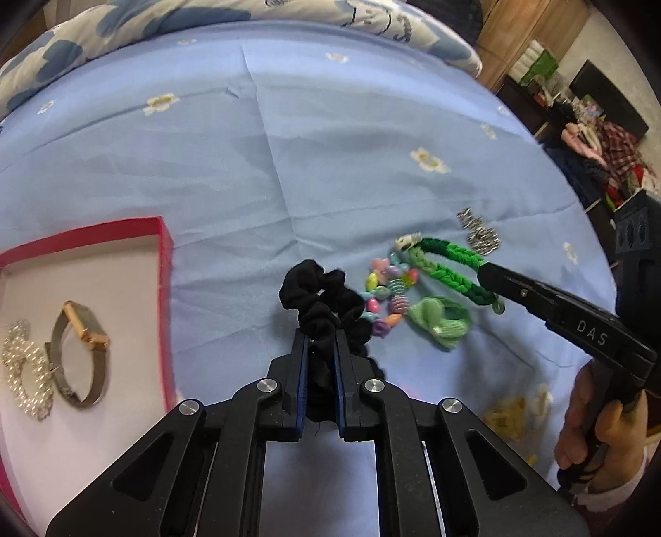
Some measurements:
Out of point (x=381, y=205) and point (x=225, y=215), which is closer in? Point (x=225, y=215).
Looking at this photo, what's the depth of point (x=140, y=167) (centimeters)? 17.0 cm.
From the camera, how far is point (x=234, y=327) (centimeters)? 14.0 cm.
Quick one: depth of point (x=168, y=395) (centimeters)? 9.9 cm.
How far is point (x=310, y=142) from me, looking through this camera (centimeters)? 21.8 cm.
